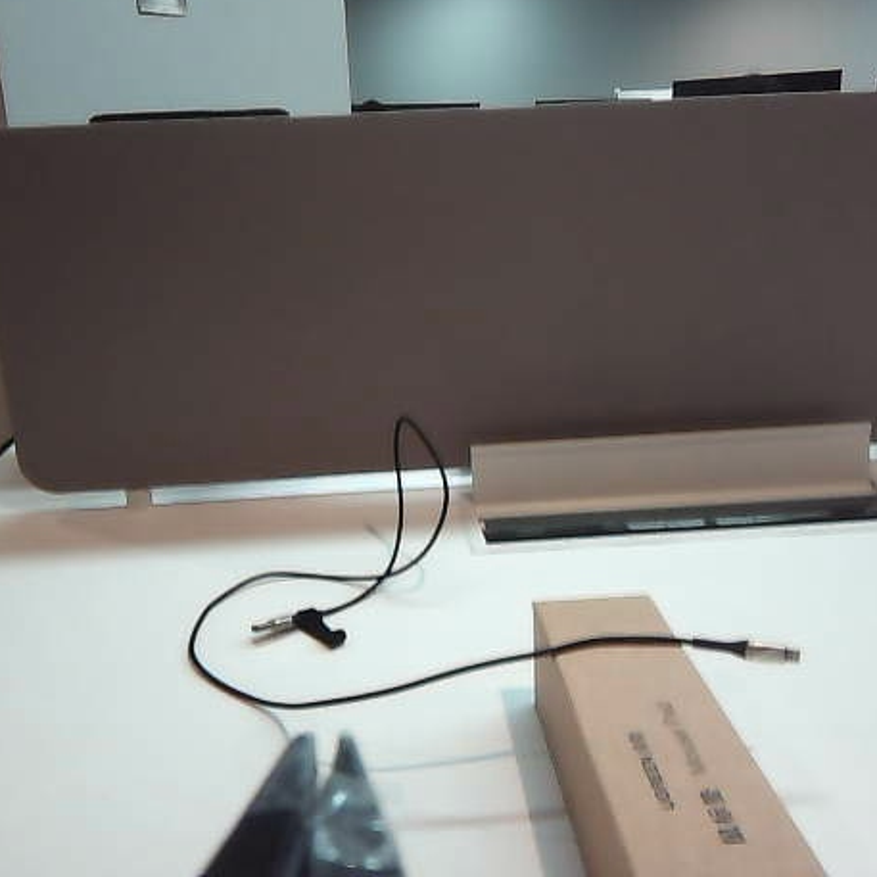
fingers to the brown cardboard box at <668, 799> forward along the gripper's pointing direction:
0.160 m
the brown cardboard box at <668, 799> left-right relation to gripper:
right
